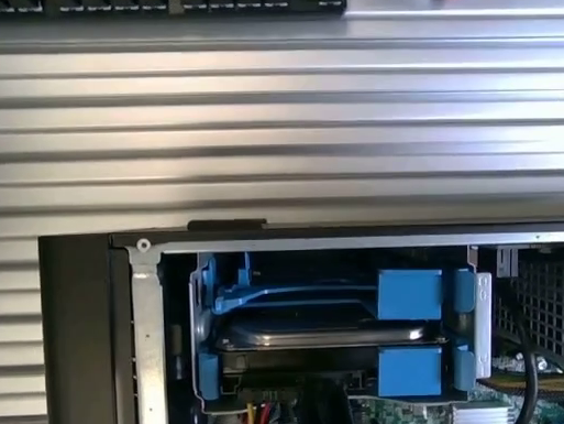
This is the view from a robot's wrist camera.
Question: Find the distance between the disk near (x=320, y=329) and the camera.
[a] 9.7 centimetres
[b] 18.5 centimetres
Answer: [b] 18.5 centimetres

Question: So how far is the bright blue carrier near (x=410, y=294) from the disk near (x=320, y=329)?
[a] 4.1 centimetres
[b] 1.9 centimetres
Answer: [a] 4.1 centimetres

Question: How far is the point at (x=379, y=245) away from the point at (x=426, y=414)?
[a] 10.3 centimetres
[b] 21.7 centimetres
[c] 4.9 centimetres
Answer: [b] 21.7 centimetres

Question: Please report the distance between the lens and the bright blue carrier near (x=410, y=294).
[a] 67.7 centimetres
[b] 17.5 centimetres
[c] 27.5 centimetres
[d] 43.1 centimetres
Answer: [b] 17.5 centimetres

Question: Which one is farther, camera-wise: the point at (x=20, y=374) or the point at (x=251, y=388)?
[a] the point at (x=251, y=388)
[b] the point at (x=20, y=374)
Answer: [b] the point at (x=20, y=374)

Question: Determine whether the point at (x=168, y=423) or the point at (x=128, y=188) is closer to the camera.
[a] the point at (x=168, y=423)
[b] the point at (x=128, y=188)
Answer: [a] the point at (x=168, y=423)

